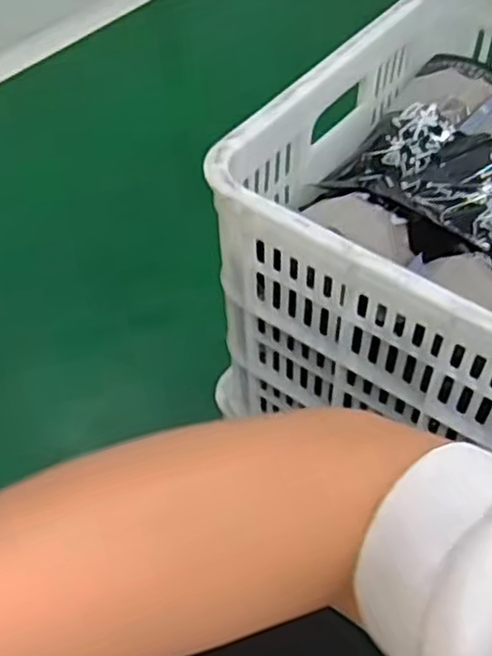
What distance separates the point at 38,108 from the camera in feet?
7.462

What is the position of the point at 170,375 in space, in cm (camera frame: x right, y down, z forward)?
(-25.2, 16.0, 237.8)

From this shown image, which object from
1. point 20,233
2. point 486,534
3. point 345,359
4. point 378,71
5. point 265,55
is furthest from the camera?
point 20,233

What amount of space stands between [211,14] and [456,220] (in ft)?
5.621

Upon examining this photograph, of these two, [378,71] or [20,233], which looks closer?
[378,71]

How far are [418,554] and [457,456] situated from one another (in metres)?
0.037

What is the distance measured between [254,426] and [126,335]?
2.167 m

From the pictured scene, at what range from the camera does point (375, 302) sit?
0.538 m

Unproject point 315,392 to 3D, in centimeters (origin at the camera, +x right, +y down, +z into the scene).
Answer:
(6.6, 6.2, 67.4)

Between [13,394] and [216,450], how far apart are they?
7.303 ft

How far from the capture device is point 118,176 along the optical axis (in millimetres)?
2337

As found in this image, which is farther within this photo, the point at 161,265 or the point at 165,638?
the point at 161,265

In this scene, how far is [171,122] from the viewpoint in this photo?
2.280m

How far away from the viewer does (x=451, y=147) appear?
2.331ft

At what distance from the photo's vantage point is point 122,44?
2.225 metres

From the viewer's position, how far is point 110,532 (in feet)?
0.804

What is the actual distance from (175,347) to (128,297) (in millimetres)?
227

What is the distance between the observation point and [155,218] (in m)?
2.360

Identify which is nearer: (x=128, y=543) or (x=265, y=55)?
(x=128, y=543)

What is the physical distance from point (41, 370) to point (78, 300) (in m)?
0.262

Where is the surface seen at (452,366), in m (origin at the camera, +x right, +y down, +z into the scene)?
(0.153, 0.029, 0.524)

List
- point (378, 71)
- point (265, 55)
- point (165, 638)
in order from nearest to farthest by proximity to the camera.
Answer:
point (165, 638) < point (378, 71) < point (265, 55)

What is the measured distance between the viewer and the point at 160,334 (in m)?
2.375
